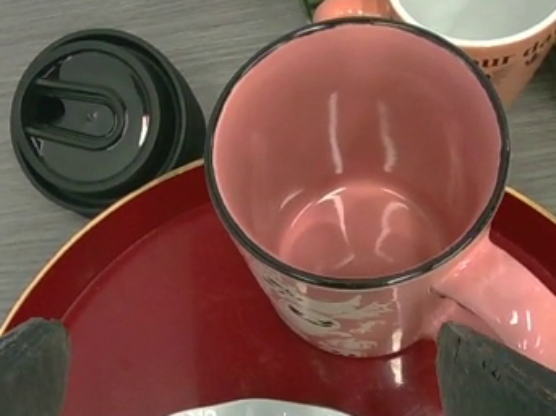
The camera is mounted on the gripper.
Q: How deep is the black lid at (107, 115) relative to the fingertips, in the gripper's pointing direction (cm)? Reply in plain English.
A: Only counting the approach direction, the black lid at (107, 115) is forward of the fingertip plane by 16 cm.
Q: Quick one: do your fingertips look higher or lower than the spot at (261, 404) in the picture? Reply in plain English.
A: The fingertips are higher in the picture.
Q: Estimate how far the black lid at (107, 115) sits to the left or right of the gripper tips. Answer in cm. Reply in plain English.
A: For the fingers to line up with the black lid at (107, 115), the hand should shift 7 cm to the left.
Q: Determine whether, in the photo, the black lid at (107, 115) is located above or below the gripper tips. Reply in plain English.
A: In the photo, the black lid at (107, 115) is above the gripper tips.
